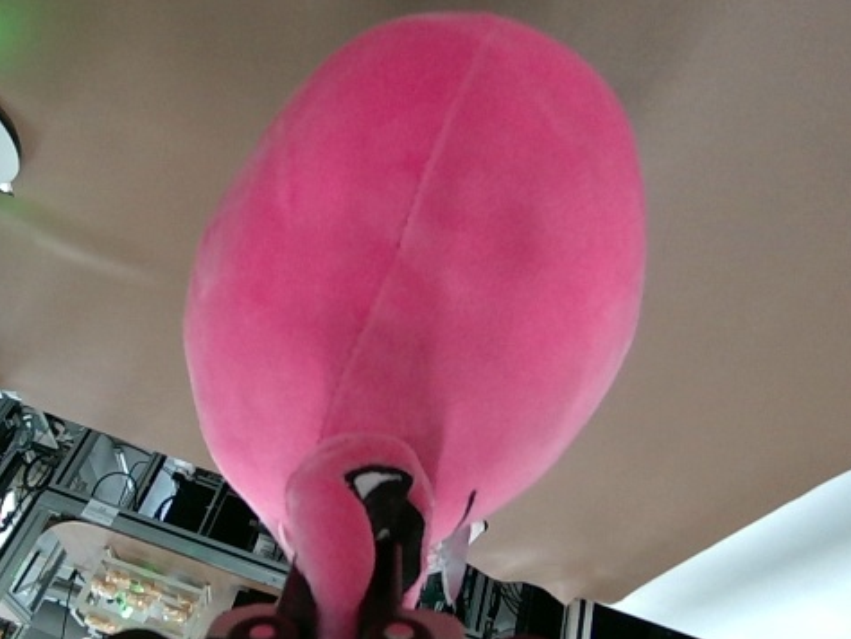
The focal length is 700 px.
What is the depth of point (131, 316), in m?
0.947
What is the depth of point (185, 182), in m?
0.697
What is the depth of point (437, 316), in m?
0.166
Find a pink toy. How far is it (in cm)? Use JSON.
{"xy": [415, 288], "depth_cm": 16.6}
